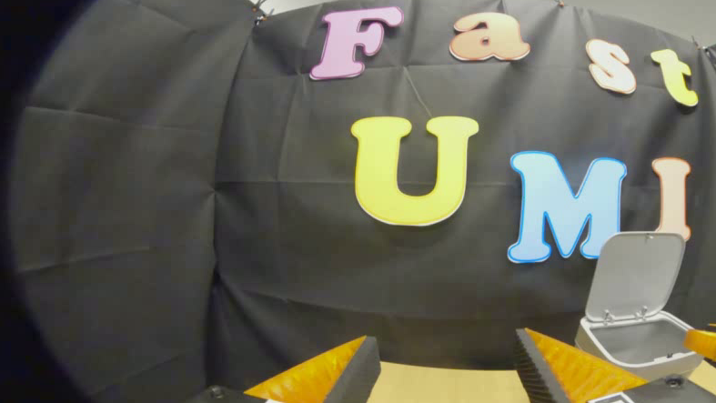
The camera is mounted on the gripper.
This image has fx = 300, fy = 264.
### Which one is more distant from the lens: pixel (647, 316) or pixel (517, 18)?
pixel (517, 18)

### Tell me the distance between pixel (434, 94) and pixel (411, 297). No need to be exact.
about 620 millimetres

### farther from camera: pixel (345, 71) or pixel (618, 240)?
pixel (345, 71)

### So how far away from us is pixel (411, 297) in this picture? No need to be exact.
about 694 millimetres

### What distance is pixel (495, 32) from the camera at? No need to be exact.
about 660 millimetres

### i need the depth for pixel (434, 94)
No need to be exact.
about 727 millimetres

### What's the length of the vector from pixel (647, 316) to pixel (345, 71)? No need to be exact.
about 1049 millimetres

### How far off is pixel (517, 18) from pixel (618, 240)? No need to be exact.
about 801 millimetres

